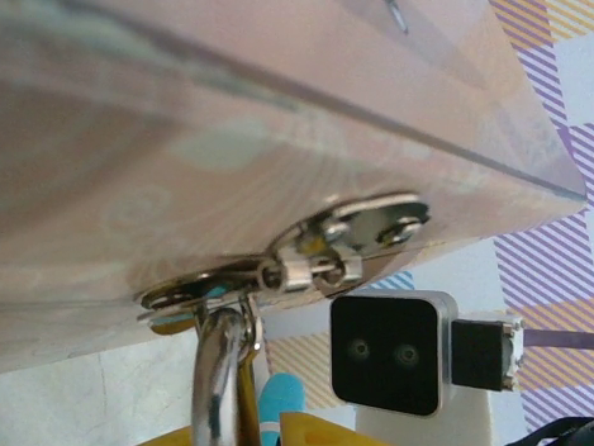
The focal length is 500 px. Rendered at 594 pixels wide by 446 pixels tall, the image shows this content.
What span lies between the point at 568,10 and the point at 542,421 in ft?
1.39

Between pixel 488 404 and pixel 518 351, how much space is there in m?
0.03

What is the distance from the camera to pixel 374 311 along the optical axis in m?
0.18

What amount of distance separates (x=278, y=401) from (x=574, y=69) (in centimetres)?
44.5

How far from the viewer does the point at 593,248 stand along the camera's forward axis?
0.53m

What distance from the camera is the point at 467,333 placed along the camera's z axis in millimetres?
177

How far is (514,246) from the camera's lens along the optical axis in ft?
1.79

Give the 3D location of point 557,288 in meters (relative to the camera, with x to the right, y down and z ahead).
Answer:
(0.268, 0.068, 0.536)

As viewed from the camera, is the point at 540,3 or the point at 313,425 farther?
the point at 540,3

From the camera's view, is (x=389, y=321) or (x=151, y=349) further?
(x=151, y=349)

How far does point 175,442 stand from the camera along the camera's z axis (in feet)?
0.24

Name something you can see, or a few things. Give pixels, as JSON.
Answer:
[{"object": "metal hasp", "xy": [280, 270]}]

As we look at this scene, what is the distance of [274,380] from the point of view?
1.520 feet

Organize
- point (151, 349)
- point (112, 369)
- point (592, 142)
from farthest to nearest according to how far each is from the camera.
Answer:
point (592, 142) > point (151, 349) > point (112, 369)

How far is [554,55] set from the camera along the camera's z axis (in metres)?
0.54

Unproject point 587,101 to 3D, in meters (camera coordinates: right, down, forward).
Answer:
(0.291, -0.121, 0.537)

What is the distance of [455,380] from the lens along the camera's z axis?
17.7cm

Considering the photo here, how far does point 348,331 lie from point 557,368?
44.2 centimetres
